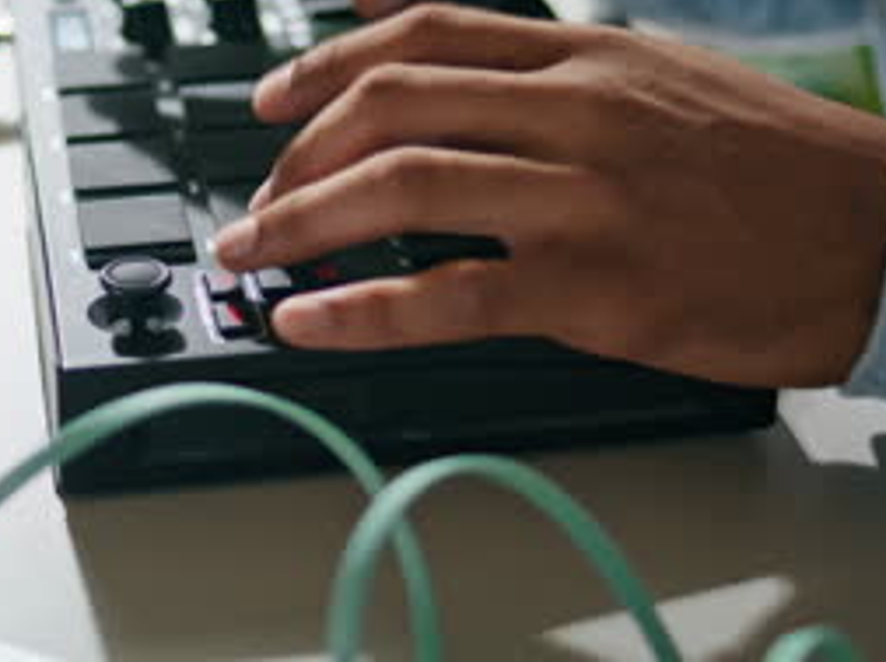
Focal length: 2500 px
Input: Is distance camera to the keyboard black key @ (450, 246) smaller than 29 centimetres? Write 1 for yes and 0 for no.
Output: 0
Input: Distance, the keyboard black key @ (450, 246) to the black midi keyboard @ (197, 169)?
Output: 8.6 centimetres
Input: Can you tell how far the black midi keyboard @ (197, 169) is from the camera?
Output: 73.6 centimetres
